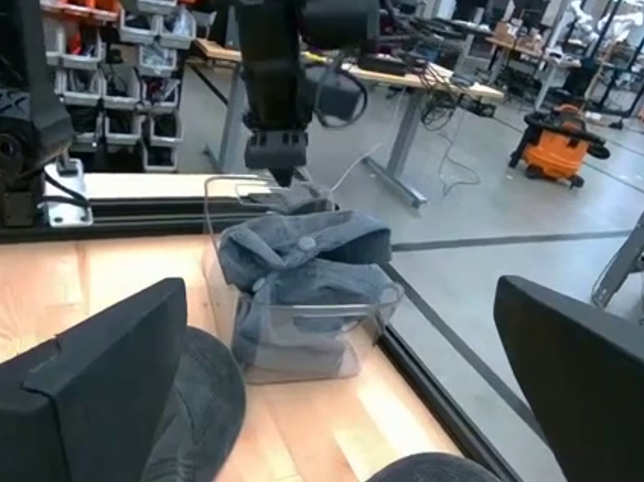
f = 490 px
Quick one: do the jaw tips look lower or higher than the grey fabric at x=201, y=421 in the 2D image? higher
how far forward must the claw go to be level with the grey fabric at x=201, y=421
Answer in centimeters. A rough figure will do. 20 centimeters
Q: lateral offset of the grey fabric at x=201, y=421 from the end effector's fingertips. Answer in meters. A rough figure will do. left 0.08 meters
